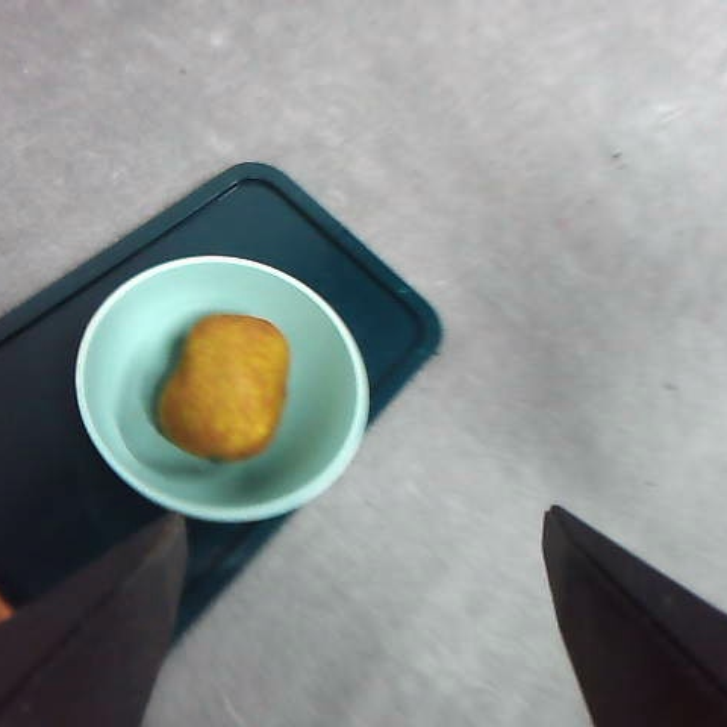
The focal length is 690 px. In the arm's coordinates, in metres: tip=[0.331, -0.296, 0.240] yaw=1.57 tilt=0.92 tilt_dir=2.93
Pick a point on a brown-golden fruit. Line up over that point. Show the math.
Brown-golden fruit: at (224, 388)
Where the gripper would land: (244, 675)
Error right in the picture ≈ -0.024 m
Error up in the picture ≈ 0.109 m
Picture right, in the arm's axes = (cos(yaw), sin(yaw)) = (cos(1.57), sin(1.57)) = (0.001, 1.000)
Picture up, in the arm's axes = (-sin(yaw), cos(yaw)) = (-1.000, 0.001)
Move = error right × picture right + error up × picture up = -0.024 × (0.001, 1.000) + 0.109 × (-1.000, 0.001) = (-0.109, -0.024) m
New position = tip + move = (0.331, -0.296) + (-0.109, -0.024) = (0.222, -0.320) m
Distance to move = √((-0.109)² + (-0.024)²) = 0.112 m
Lined up already (within 0.02 m)? 0.112 ≥ 0.02, so no
